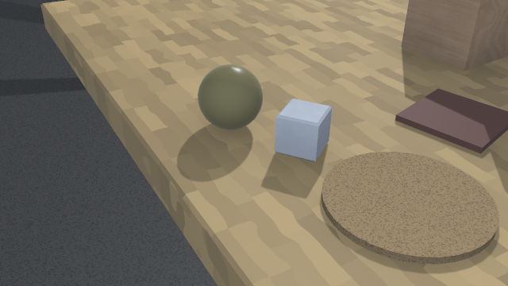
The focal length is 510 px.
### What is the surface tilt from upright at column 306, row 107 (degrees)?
90

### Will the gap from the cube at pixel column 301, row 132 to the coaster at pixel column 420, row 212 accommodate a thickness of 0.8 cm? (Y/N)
Y

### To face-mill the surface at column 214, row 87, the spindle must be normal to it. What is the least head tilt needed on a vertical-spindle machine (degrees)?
51

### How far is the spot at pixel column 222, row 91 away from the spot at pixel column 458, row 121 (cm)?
15.1

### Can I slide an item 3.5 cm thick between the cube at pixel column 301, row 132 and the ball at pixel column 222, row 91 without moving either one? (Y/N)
N

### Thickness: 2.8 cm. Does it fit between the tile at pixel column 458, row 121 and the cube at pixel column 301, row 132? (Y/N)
Y

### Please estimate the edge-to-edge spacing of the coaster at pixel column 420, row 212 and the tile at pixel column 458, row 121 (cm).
3.0

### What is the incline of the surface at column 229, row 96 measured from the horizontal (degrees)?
63

